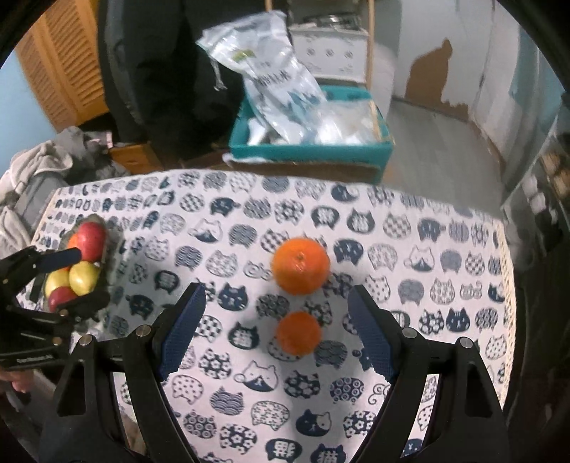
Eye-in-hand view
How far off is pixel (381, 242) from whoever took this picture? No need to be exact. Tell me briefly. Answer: I'd say 11 in.
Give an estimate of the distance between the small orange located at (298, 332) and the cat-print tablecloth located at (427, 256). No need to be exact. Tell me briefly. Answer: Close to 8 in.
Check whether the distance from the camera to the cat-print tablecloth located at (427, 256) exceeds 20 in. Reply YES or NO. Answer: NO
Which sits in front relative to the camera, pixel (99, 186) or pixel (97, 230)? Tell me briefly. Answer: Pixel (97, 230) is in front.
